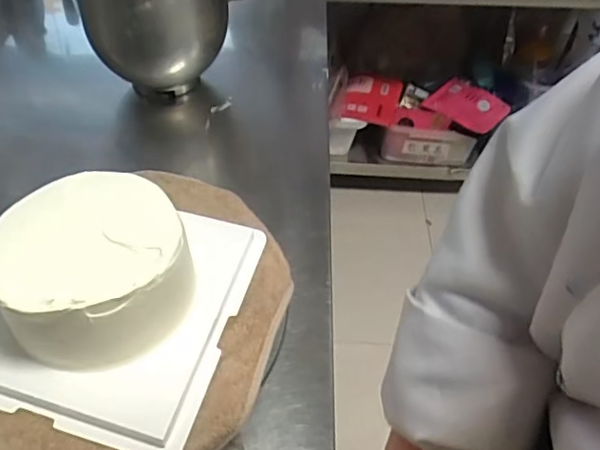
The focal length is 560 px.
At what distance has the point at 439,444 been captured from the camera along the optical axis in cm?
35.5

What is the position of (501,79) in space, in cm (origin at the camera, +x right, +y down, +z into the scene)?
(56.8, -41.3, 162.1)

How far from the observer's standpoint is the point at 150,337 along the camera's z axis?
1.440ft

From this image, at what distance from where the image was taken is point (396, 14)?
1762mm

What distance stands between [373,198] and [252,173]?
3.471 ft

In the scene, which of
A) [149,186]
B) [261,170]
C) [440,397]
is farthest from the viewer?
[261,170]

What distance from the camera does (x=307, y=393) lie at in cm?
55.9

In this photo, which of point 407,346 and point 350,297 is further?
point 350,297

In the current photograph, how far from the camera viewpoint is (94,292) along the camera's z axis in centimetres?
38.4

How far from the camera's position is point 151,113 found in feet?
2.96

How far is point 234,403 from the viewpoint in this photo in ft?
1.45

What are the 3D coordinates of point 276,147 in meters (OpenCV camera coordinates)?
(-0.034, -0.112, 0.804)

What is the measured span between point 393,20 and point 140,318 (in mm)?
1582

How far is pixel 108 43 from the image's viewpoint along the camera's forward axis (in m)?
0.74

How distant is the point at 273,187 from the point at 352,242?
93.5 cm

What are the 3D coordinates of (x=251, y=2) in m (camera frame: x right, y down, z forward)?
(-0.100, -0.454, 1.128)

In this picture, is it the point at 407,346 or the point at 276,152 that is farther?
the point at 276,152

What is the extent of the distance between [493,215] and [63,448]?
0.35m

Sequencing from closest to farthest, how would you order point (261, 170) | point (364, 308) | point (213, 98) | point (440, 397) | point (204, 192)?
point (440, 397) < point (204, 192) < point (261, 170) < point (213, 98) < point (364, 308)

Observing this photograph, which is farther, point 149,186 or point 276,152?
point 276,152

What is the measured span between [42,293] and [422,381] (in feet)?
0.86

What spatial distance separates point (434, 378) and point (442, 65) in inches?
62.27

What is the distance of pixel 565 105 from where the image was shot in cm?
30.0
